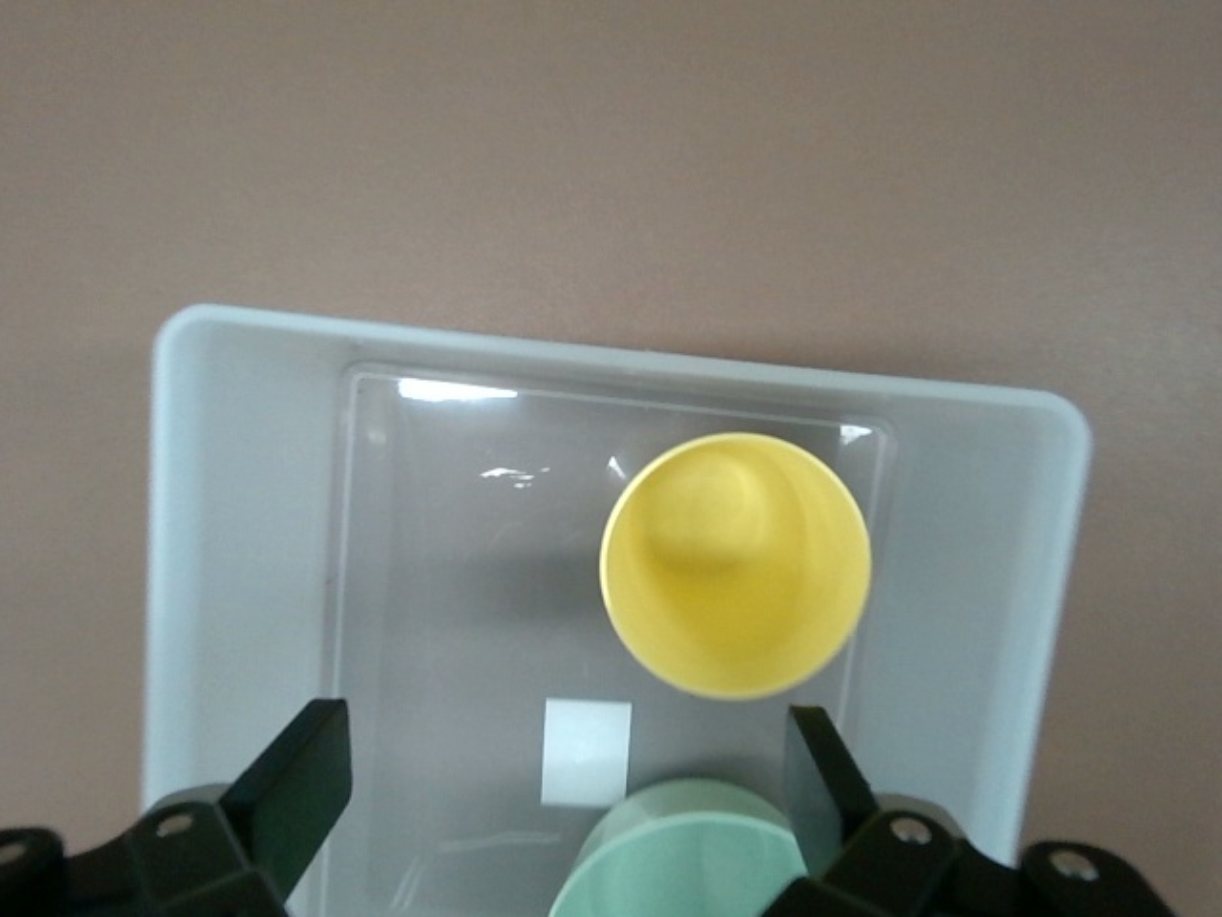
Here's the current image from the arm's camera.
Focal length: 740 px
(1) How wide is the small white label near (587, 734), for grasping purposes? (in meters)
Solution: About 0.035 m across.
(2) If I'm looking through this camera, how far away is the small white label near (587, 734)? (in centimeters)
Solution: 30.7 cm.
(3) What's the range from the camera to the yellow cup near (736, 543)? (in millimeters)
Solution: Around 288 mm.
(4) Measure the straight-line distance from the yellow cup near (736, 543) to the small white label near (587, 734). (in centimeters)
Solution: Estimated: 10.2 cm.
